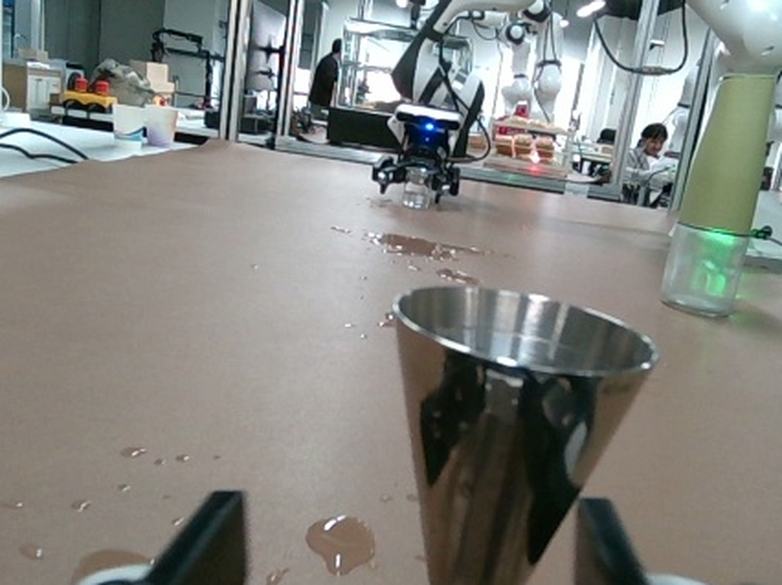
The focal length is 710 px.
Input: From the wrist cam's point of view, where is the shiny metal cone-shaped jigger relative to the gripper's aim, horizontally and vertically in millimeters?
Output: Right by 20 mm; up by 51 mm.
